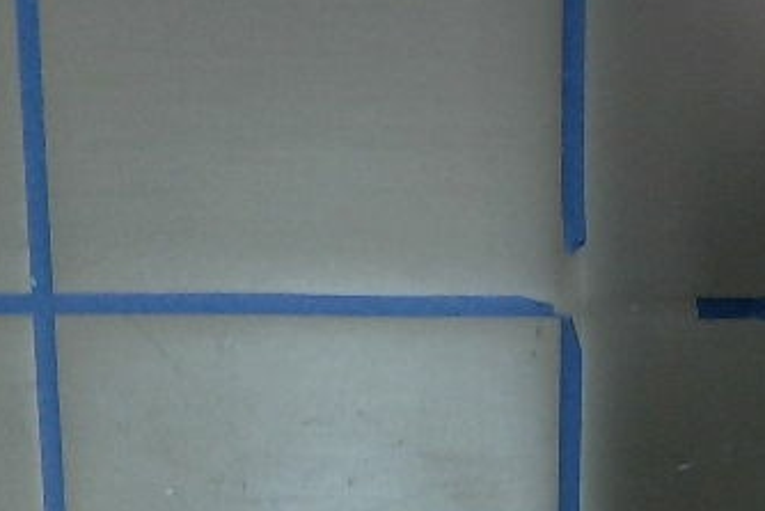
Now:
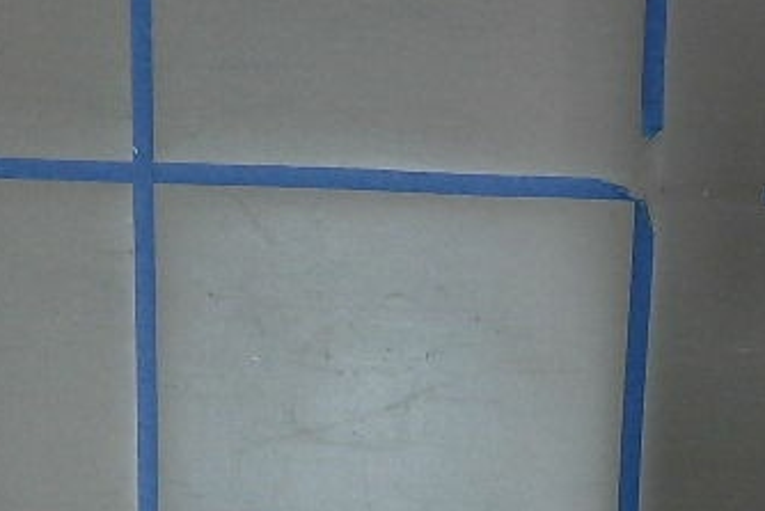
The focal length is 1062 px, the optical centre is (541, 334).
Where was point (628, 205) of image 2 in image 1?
[554, 322]
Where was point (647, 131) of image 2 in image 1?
[569, 246]
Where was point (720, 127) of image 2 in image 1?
[646, 238]
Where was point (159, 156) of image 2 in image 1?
[58, 287]
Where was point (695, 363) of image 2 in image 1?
[630, 483]
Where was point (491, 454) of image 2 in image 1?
out of view
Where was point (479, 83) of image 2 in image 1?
[393, 200]
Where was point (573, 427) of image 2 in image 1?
out of view
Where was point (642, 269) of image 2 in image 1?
[571, 387]
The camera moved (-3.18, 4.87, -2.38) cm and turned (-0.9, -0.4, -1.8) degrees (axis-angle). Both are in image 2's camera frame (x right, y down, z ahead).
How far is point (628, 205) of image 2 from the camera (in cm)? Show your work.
Match in image 1: (554, 322)
Lens distortion: small
Without the rotation = (554, 322) rotated by (0.9, 0.4, 1.8) degrees = (562, 306)
Shift in y = 306 − 205 = 101 px
Pixels from centre = 306 − 334 = -28 px
Depth = (focal length × move down − pixels from centre × move ahead) ÷ shift = (1062 × 4.87 − (-28) × (-2.38)) ÷ 101 = (5171.94 − 66.64) ÷ 101 = 5105.3 ÷ 101 = 50.5 cm
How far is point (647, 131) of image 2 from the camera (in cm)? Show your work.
Match in image 1: (569, 246)
Lens distortion: small
Without the rotation = (569, 246) rotated by (0.9, 0.4, 1.8) degrees = (579, 230)
Shift in y = 230 − 131 = 99 px
Pixels from centre = 230 − 334 = -104 px
Depth = (focal length × move down − pixels from centre × move ahead) ÷ shift = (1062 × 4.87 − (-104) × (-2.38)) ÷ 99 = (5171.94 − 247.52) ÷ 99 = 4924.42 ÷ 99 = 49.7 cm
